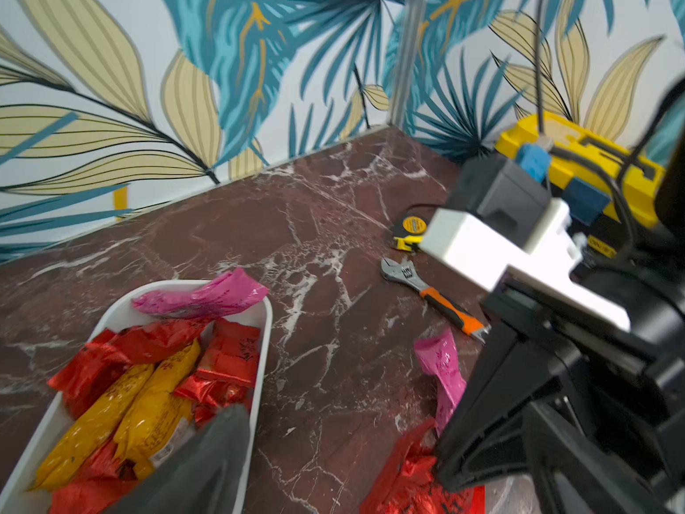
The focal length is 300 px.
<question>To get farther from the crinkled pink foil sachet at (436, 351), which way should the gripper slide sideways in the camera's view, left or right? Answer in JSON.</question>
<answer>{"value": "left"}</answer>
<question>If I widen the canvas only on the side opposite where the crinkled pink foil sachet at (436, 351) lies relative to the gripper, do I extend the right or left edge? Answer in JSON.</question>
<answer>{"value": "left"}</answer>
